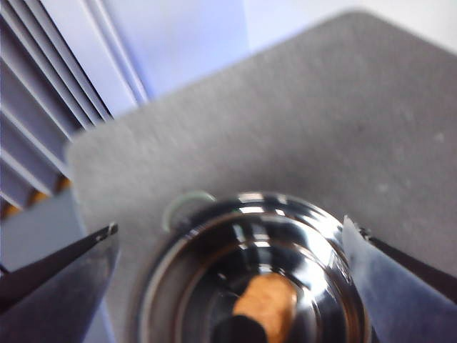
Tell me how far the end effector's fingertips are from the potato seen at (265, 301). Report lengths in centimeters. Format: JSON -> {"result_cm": 22.6}
